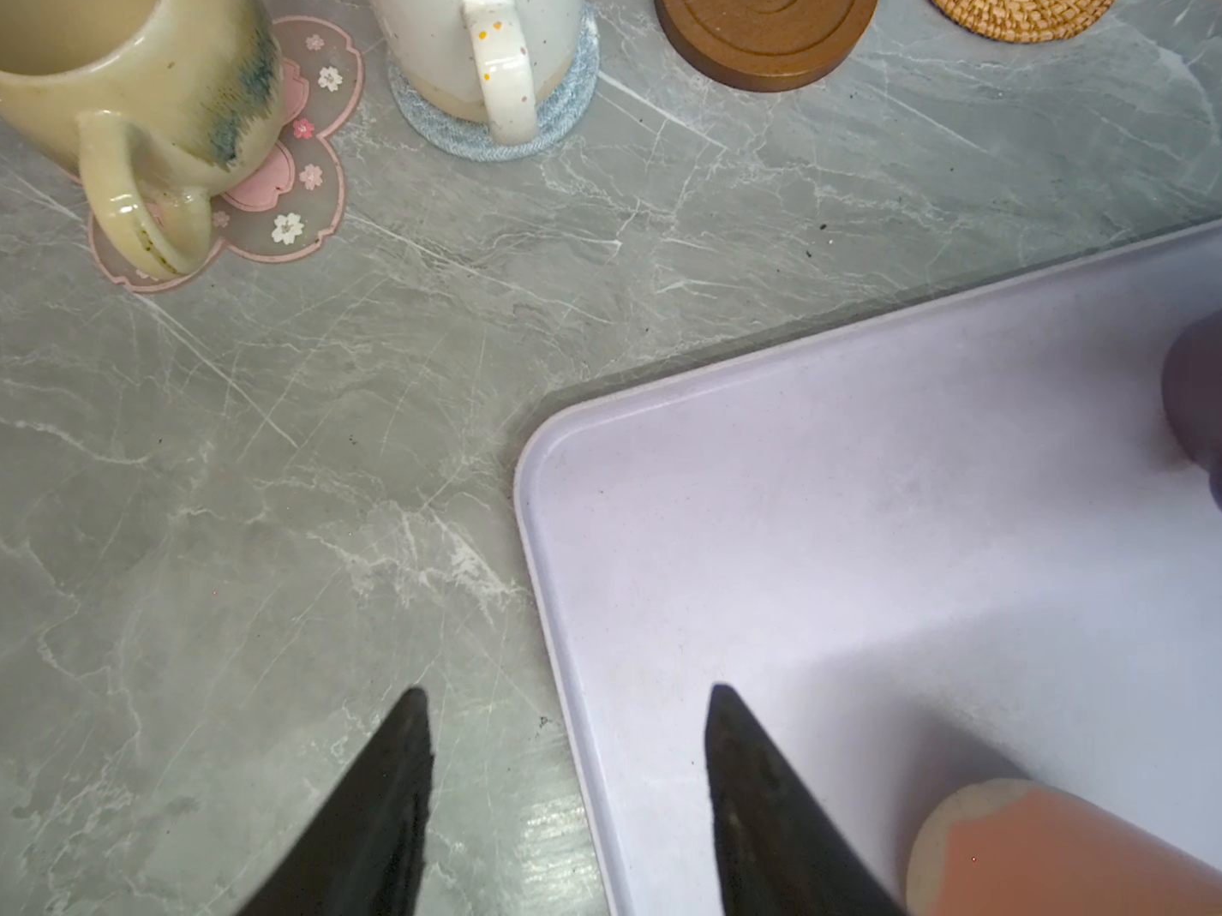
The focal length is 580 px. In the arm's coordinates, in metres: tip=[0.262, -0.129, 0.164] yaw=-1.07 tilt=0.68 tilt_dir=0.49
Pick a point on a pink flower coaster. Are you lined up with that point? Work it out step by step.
Pink flower coaster: at (299, 181)
Where the gripper would land if lowered vertically: (560, 603)
Offset right in the picture ~ -0.122 m
Offset up in the picture ~ 0.181 m
Picture right, in the arm's axes = (cos(yaw), sin(yaw)) = (cos(-1.07), sin(-1.07)) = (0.480, -0.877)
Picture up, in the arm's axes = (-sin(yaw), cos(yaw)) = (0.877, 0.480)
Move = offset right * picture right + offset up * picture up = -0.122 * (0.480, -0.877) + 0.181 * (0.877, 0.480) = (0.100, 0.194) m
Target = tip + move = (0.262, -0.129) + (0.100, 0.194) = (0.362, 0.065) m
Length of the move = sqrt(0.100**2 + 0.194**2) = 0.218 m
Lined up (within 0.02 m)? 0.218 >= 0.02, so no
